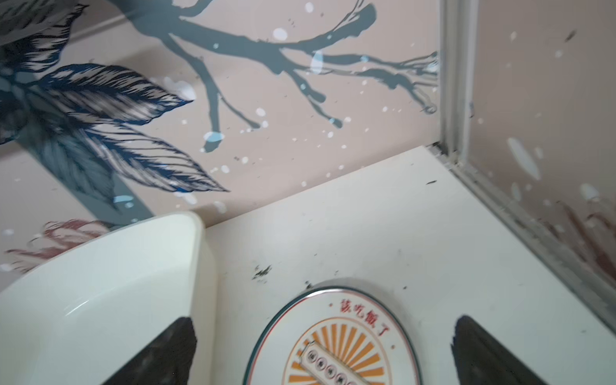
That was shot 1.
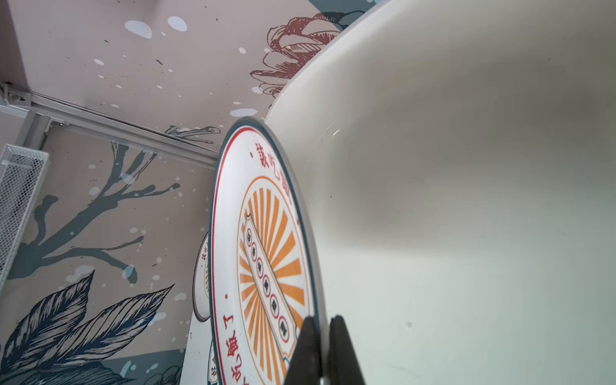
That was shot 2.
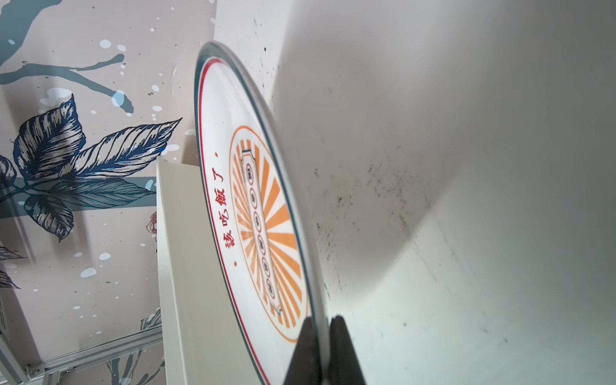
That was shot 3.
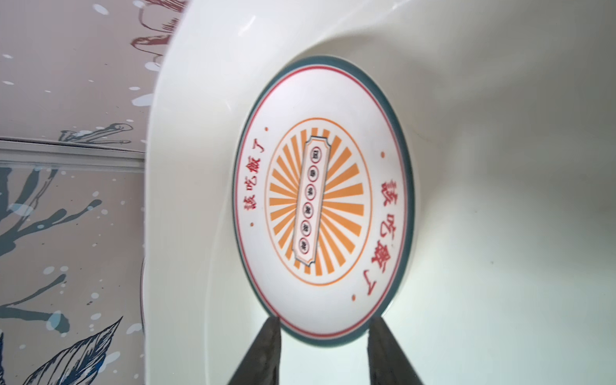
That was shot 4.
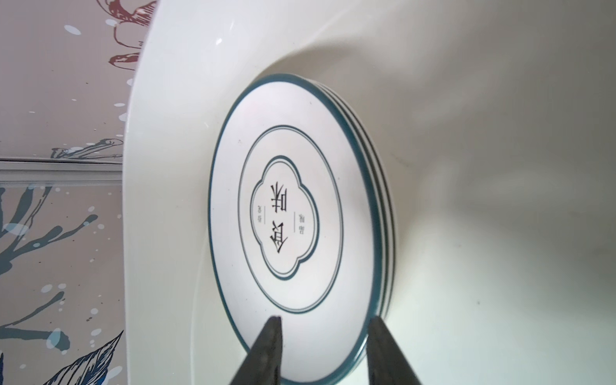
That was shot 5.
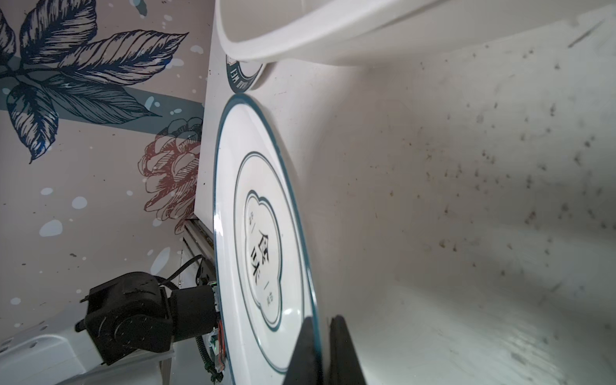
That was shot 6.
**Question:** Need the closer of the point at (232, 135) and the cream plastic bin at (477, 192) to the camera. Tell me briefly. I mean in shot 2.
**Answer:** It looks like the point at (232, 135) is nearer.

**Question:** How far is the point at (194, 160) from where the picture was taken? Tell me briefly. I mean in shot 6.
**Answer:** Maybe 0.663 m.

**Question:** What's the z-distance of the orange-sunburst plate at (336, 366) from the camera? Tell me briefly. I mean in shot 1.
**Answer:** 0.284 m, roughly.

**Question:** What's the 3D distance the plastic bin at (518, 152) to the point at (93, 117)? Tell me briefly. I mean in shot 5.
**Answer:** It comes to 0.501 m.

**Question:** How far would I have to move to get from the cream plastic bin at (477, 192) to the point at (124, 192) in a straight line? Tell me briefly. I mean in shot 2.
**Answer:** Best guess: 0.719 m.

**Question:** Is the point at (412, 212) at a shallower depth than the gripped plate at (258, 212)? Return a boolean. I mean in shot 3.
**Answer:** true

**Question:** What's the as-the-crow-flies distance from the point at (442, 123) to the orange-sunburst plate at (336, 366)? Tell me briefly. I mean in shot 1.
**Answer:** 0.413 m

